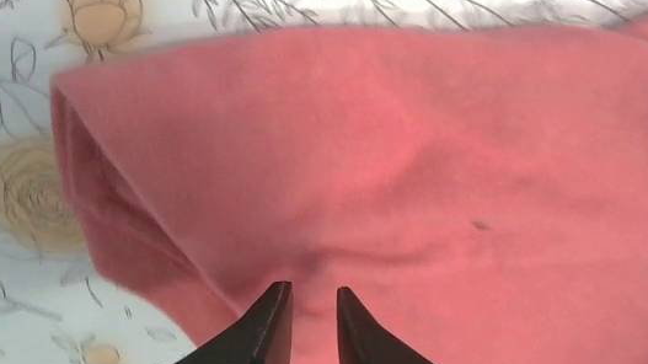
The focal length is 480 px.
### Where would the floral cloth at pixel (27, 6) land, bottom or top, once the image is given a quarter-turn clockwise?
top

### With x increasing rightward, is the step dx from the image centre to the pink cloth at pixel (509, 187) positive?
yes

